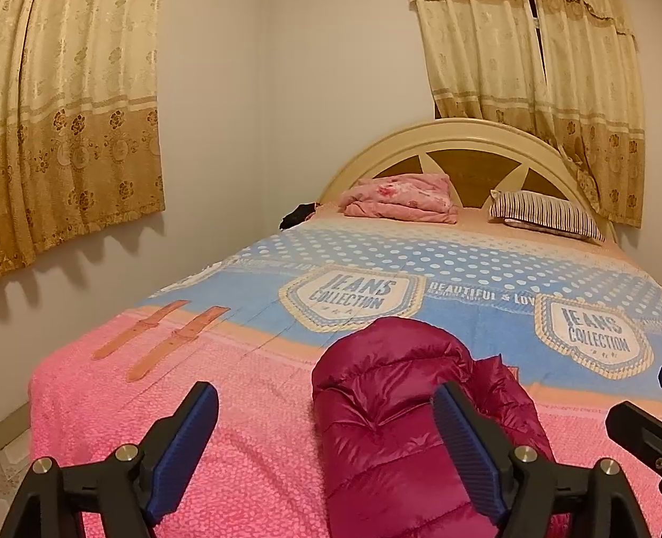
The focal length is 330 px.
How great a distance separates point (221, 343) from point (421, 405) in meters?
0.376

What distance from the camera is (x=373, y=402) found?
0.302 metres

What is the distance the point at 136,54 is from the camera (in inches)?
43.41

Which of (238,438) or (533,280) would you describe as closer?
(238,438)

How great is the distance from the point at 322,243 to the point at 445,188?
3.027ft

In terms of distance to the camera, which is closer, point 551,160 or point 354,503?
point 354,503

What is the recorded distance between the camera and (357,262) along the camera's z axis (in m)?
0.942

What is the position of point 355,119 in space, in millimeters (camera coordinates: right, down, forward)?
(161, -955, 1922)

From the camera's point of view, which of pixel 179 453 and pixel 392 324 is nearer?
pixel 179 453

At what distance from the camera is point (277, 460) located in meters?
0.304

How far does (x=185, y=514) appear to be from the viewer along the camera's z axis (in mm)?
223

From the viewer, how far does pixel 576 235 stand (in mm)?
1251

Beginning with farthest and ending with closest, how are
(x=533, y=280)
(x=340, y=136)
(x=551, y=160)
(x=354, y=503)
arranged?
(x=340, y=136)
(x=551, y=160)
(x=533, y=280)
(x=354, y=503)

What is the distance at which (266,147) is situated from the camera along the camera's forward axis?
87.75 inches

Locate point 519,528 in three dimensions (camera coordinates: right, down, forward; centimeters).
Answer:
(4.0, 5.2, 4.2)

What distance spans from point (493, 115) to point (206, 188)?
5.724 ft

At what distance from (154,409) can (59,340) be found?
1.163 metres

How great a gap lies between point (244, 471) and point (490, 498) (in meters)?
0.306

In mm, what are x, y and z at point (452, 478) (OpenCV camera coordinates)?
(87, 146, 185)

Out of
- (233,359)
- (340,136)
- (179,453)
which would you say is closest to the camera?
(179,453)

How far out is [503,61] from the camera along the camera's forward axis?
141.7cm

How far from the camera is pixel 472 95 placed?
157.3 centimetres

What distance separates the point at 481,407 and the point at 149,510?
13.49 inches
